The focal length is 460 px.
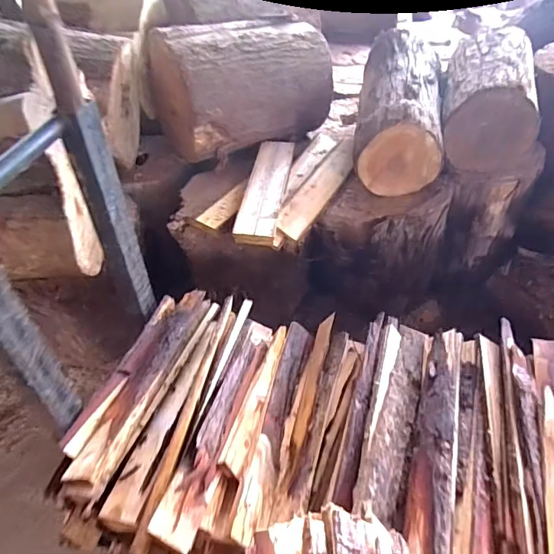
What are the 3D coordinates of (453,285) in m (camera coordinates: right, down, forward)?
(0.646, 0.029, 1.694)

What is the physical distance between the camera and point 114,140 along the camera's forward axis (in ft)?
4.65

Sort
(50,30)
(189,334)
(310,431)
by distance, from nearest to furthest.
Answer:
(50,30) → (310,431) → (189,334)

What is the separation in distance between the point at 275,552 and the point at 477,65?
1.46 metres

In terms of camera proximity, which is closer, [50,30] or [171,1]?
[50,30]

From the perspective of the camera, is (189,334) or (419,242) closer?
(189,334)

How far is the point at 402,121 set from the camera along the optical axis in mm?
1265

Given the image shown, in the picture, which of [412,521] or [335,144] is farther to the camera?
[335,144]

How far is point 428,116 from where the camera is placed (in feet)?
4.26

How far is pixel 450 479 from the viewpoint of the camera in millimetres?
747

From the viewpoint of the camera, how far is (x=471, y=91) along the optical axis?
133.7 cm

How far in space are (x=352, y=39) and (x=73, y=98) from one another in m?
2.01

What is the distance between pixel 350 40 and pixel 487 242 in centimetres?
137.6

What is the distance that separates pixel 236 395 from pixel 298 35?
119.1 centimetres

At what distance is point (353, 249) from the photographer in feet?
4.83

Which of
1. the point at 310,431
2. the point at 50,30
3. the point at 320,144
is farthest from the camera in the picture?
the point at 320,144

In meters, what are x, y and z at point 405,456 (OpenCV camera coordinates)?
(0.235, 0.327, 0.842)

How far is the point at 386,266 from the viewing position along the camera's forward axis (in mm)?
1530

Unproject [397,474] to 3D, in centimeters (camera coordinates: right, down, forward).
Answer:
(21.0, 34.5, 80.6)

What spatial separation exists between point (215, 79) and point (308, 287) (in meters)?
0.73

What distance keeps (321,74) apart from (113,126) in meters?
0.69

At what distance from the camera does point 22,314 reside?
0.71 m

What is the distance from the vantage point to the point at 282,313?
5.539 feet
